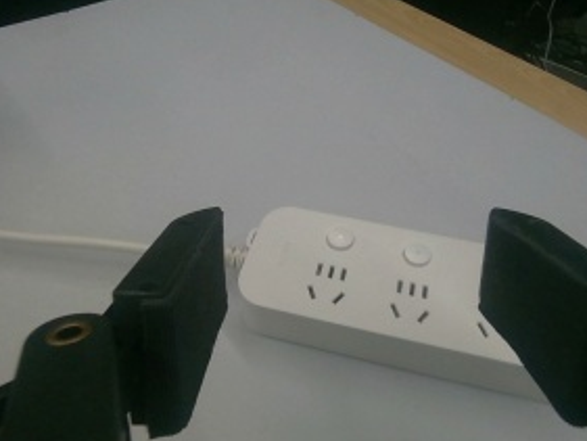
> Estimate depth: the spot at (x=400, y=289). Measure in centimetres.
22.8 cm.
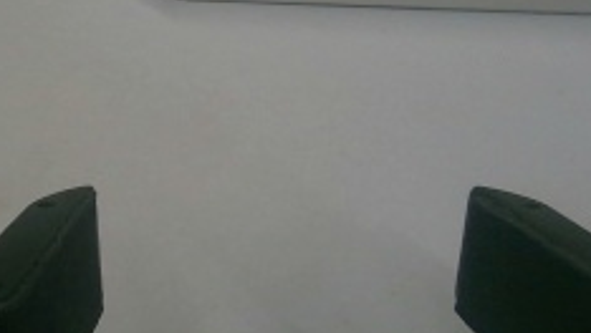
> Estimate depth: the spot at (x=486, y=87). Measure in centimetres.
20.2 cm.
